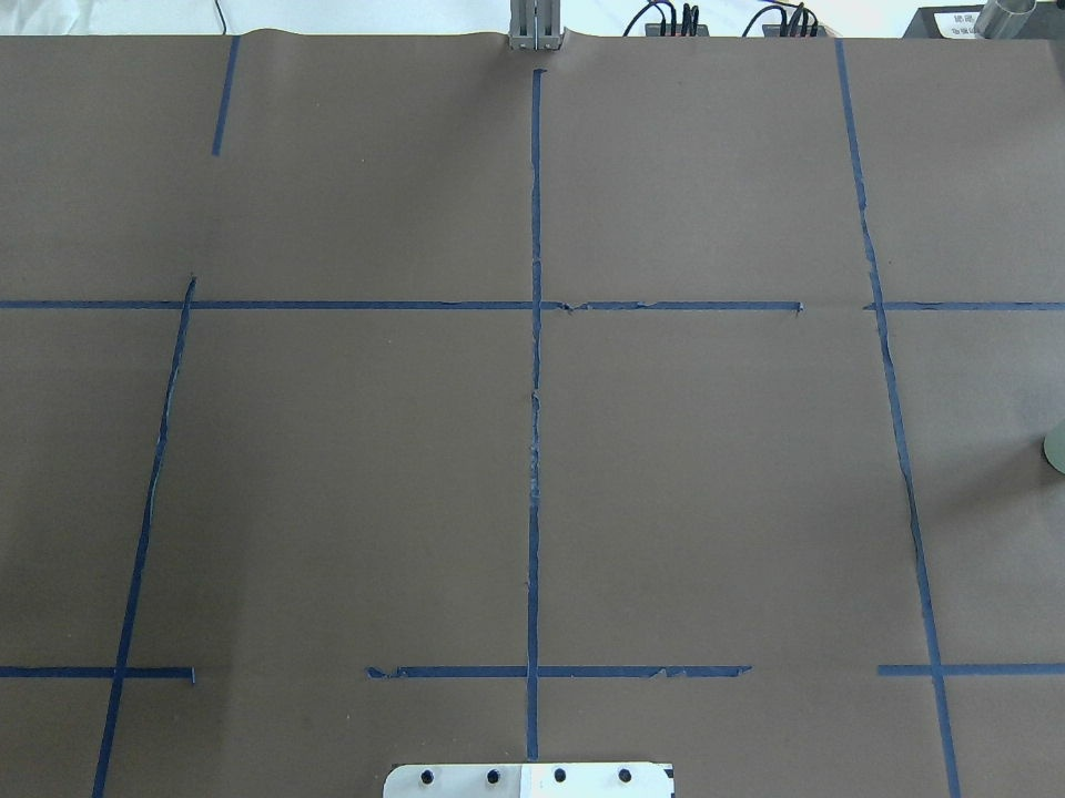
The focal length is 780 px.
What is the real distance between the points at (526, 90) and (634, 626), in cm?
68.4
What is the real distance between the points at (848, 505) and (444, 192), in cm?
59.1
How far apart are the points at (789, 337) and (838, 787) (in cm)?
46.3
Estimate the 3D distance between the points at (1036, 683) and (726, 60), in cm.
81.3
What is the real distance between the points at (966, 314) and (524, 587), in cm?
59.3
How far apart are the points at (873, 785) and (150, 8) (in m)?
1.41
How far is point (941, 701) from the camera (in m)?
0.75
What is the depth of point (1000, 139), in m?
0.98
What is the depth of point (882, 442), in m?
0.84
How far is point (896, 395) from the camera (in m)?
0.86
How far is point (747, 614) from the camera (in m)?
0.78
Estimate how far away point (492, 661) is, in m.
0.76
